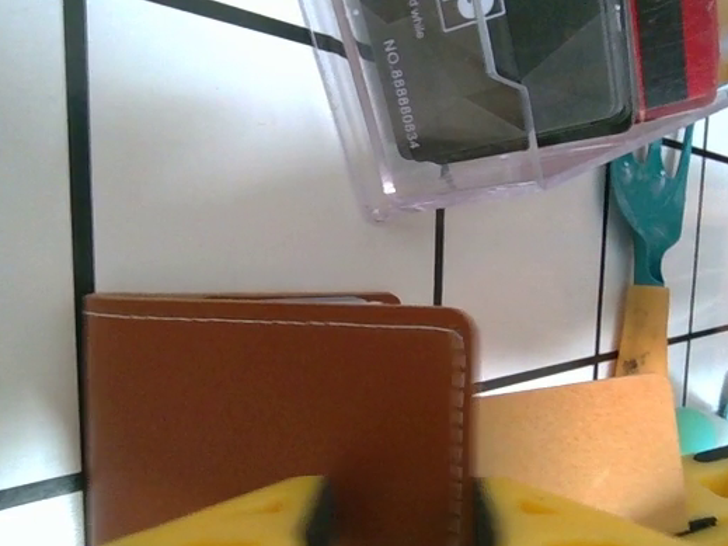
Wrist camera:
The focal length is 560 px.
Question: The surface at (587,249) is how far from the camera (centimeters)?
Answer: Roughly 22.6 cm.

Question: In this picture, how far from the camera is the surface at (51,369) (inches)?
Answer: Roughly 4.3 in.

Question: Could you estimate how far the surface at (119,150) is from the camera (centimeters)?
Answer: Roughly 11.6 cm.

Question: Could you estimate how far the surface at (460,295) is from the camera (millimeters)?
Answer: Roughly 180 mm.

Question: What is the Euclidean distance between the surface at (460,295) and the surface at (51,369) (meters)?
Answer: Roughly 0.117 m.

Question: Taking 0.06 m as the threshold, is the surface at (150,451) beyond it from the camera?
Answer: Yep.

